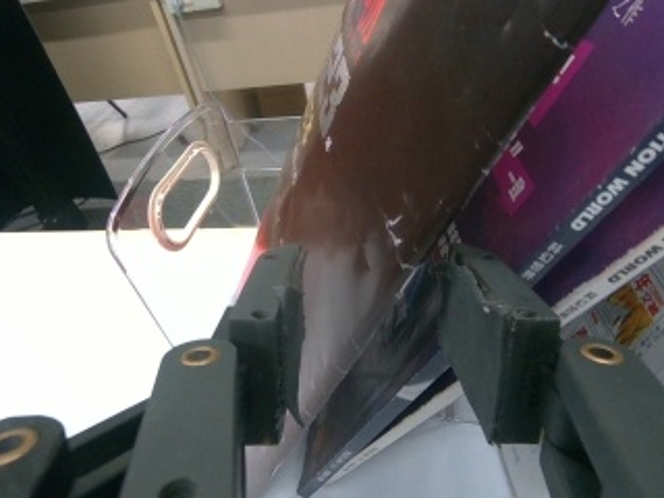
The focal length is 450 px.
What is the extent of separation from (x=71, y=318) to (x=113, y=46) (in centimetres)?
145.8

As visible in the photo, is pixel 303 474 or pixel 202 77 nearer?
pixel 303 474

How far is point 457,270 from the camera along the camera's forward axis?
9.0cm

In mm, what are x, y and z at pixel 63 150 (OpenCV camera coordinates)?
(-837, -308, 1403)

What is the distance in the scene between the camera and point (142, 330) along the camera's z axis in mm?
352

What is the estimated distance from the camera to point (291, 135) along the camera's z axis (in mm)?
309

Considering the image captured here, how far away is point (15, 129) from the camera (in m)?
1.338

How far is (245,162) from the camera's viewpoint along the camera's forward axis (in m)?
0.332

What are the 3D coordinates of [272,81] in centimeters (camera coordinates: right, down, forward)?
(-19.8, -56.4, 152.4)

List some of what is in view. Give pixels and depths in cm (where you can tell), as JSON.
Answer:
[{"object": "dark book", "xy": [393, 156]}, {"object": "purple book", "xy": [621, 94], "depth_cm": 9.1}]

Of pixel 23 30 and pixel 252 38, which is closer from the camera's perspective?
pixel 23 30

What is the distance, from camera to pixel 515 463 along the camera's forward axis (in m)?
0.229

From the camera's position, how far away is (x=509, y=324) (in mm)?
71

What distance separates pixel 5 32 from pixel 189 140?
1273mm

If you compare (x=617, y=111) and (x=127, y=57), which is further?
(x=127, y=57)

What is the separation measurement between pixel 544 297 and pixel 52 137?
5.210 feet

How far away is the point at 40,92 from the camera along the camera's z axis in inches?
50.23

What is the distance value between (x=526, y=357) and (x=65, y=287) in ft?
1.418
